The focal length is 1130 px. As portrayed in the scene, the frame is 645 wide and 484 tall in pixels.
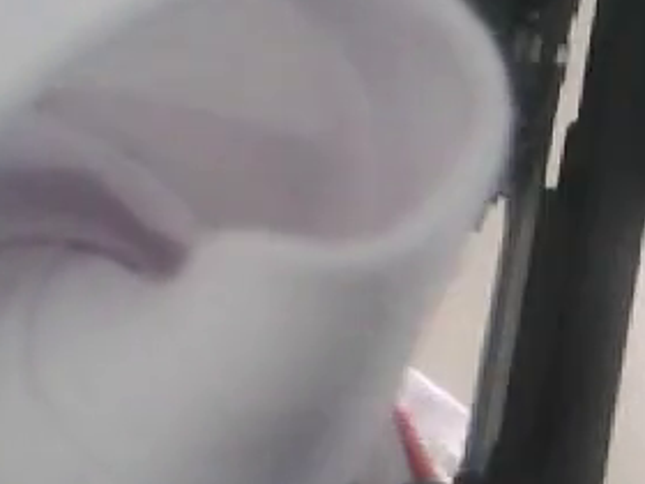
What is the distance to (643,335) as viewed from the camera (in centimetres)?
32.5

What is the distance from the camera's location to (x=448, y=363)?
284 millimetres

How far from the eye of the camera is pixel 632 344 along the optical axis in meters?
0.321

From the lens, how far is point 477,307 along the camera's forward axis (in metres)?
0.297
